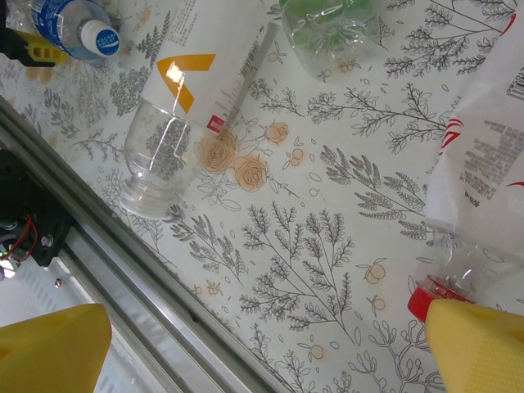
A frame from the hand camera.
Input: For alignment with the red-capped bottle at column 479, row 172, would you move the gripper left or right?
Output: Right
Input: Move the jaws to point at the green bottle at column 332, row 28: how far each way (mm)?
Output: 41mm to the right and 83mm up
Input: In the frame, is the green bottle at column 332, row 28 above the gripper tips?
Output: Yes
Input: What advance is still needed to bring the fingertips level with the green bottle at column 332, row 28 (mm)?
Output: 148mm
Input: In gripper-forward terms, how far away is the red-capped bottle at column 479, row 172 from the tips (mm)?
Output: 85mm
